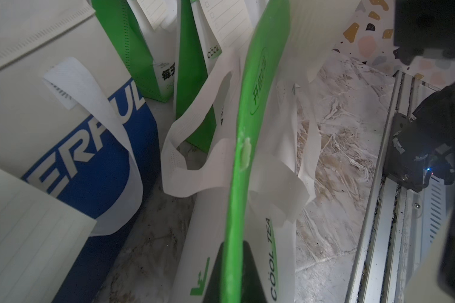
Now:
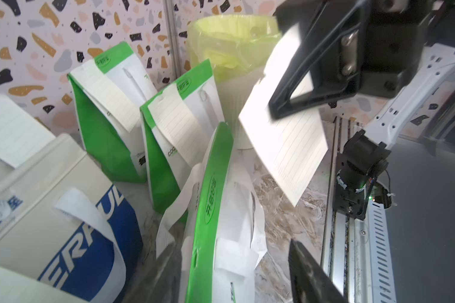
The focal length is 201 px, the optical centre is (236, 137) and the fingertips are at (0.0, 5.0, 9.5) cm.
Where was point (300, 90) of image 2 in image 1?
out of view
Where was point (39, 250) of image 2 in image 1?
[25, 139]
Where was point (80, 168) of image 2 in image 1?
[84, 33]
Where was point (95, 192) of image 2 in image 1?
[108, 80]
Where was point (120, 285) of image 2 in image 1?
[134, 207]
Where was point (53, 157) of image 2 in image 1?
out of view
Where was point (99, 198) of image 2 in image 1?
[113, 91]
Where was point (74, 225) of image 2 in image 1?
[77, 116]
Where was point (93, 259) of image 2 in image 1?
[102, 168]
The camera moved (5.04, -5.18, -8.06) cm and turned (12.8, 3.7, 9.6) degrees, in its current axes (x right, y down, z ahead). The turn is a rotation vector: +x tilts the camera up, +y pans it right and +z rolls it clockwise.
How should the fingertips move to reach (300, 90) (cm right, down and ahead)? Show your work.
Match in image 1: out of view, so can't triangulate
Estimated depth: about 13.7 cm
Right of the camera: about 4.4 cm
Down from the camera: about -3.0 cm
Offset = (right, down, depth) - fingertips = (4.4, -3.0, 13.7) - (0.0, 5.0, 9.5) = (4.4, -8.0, 4.2) cm
Between the fingers? no
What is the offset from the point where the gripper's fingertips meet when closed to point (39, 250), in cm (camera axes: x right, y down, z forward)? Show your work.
Match in image 1: (25, 139)
Lens distortion: small
With the camera's turn undone = (25, 139) rotated by (-12.8, -3.7, -9.6) degrees = (-9, 228)
Shift in x = -9 - 39 = -48 px
Pixels from centre = -9 - 236 = -245 px
Depth = (focal length * move right - pixels from centre * move ahead) / shift = (201 * 5.04 - (-245) * (-8.06)) / (-48) = (1013.04 - 1974.7) / (-48) = -961.66 / (-48) = 20.0 cm
Right of the camera: about -19.7 cm
Down from the camera: about 10.5 cm
Offset = (right, down, depth) - fingertips = (-19.7, 10.5, 20.0) - (0.0, 5.0, 9.5) = (-19.7, 5.5, 10.5) cm
Between the fingers? no
